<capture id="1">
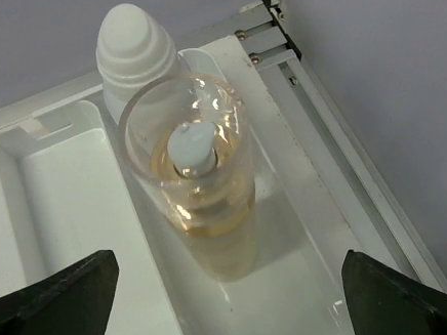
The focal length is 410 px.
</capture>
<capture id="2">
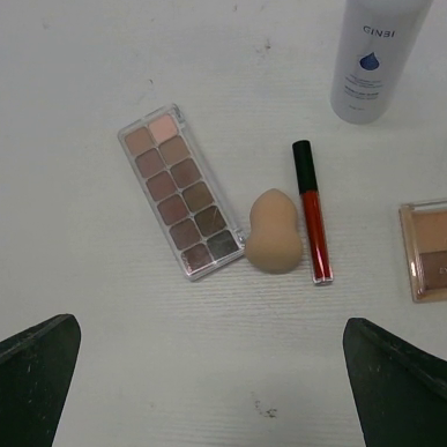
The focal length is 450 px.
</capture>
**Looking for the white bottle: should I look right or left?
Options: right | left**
right

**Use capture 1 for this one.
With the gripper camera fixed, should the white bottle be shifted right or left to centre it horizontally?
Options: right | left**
right

